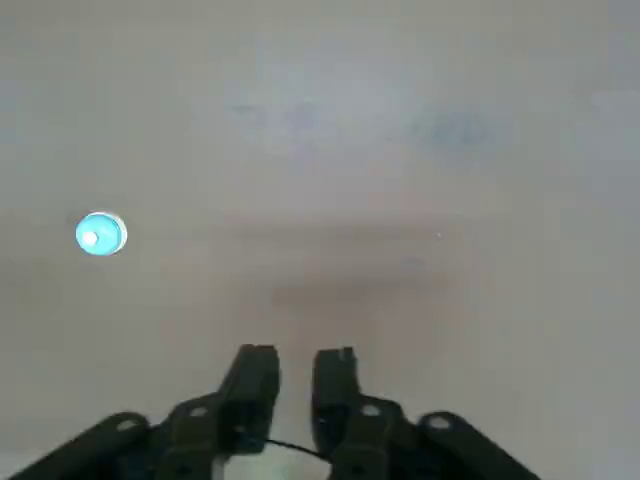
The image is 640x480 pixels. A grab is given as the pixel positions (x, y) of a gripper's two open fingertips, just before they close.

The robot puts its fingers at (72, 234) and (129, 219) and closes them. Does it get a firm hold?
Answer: Yes

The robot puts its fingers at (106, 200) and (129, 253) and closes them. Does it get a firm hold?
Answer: No

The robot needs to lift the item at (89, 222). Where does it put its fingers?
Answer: [[90, 206], [115, 258]]

